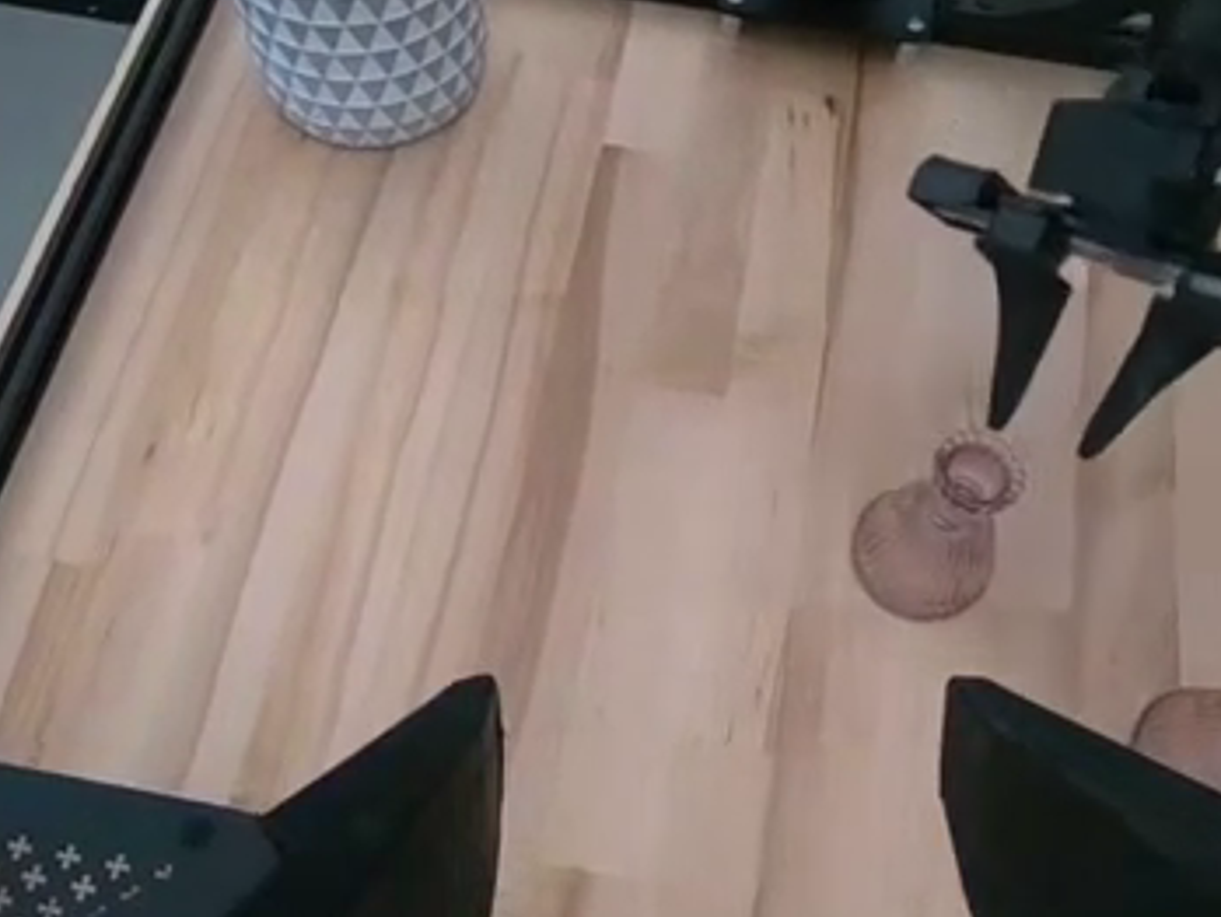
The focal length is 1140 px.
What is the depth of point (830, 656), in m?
0.529
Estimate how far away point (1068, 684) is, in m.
0.528
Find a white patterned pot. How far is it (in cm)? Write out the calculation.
Pixel: (365, 22)
Edge pixels: (260, 62), (485, 8)
Apparent size = √((485 - 260)² + (62 - 8)²) = 231 px
Real size ≈ 12.2 cm
Depth = focal length × real size / apparent size = 1140 × 12.2 / 231 = 60.2 cm
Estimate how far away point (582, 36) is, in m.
0.677
